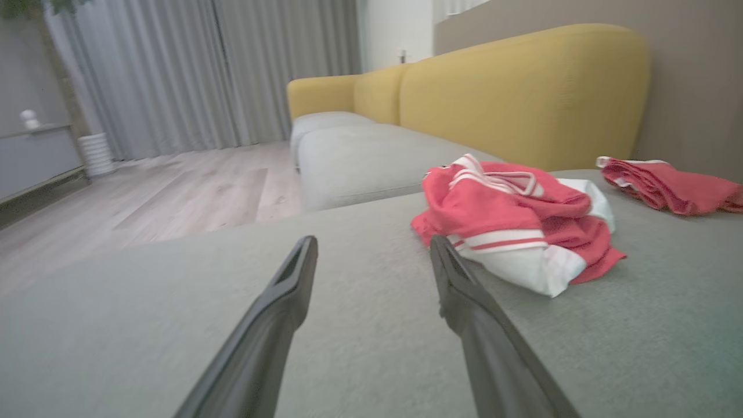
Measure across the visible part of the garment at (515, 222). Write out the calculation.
Actual size ≈ 19.4 cm
Edge pixels: (425, 196), (623, 254)
Apparent size = √((623 - 425)² + (254 - 196)²) = 206 px
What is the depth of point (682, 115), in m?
0.657
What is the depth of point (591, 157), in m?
0.724
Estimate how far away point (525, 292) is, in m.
0.242
